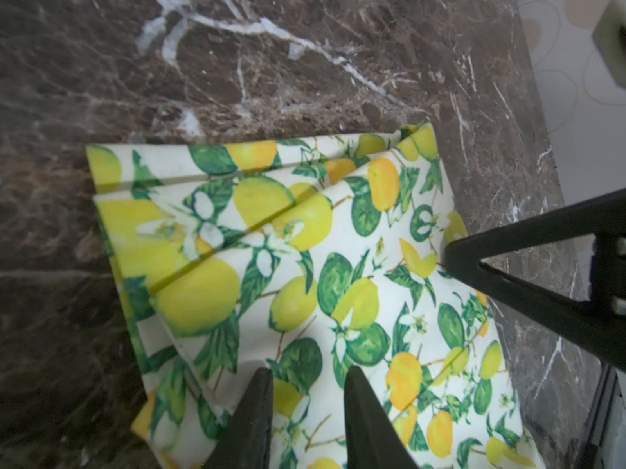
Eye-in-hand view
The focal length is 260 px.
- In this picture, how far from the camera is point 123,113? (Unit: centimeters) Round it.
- 9 centimeters
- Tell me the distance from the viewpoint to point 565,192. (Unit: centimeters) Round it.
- 46 centimeters
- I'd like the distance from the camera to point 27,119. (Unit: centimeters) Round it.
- 8 centimeters
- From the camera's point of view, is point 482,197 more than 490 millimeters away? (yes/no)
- No
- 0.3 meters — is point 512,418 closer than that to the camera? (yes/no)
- Yes
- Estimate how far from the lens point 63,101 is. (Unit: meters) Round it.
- 0.08 meters
